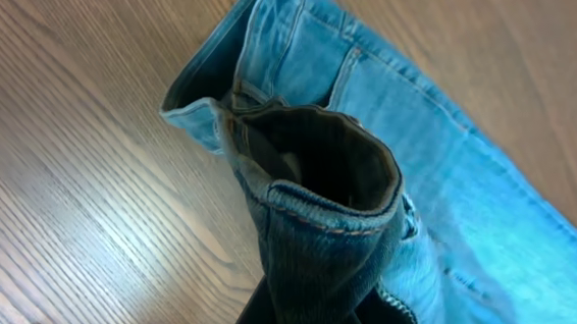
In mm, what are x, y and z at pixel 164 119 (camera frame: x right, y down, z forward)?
(-114, -39, 311)

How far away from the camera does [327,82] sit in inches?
12.71

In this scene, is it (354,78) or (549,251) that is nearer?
(354,78)

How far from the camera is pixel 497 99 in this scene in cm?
34.4

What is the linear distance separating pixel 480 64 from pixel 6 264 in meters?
0.511

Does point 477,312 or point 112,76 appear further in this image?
point 477,312

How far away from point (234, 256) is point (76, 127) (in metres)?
0.193

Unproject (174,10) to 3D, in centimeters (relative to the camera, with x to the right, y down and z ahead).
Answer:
(-9.9, -13.3, 29.4)

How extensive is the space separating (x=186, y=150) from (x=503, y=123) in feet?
1.098

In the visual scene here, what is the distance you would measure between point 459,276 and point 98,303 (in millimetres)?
406

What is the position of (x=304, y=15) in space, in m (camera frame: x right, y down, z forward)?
(0.015, -0.134, 0.305)

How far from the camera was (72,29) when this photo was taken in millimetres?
289

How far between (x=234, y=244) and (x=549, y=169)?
0.368 meters

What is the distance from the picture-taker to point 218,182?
1.086 ft

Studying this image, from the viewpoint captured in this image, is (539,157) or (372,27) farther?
(539,157)

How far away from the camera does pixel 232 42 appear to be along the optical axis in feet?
0.998

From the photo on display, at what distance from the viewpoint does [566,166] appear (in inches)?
14.58

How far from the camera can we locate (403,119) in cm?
34.2

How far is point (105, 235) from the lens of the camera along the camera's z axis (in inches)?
13.00

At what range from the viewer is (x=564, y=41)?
13.31 inches

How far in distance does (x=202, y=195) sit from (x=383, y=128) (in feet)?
0.643
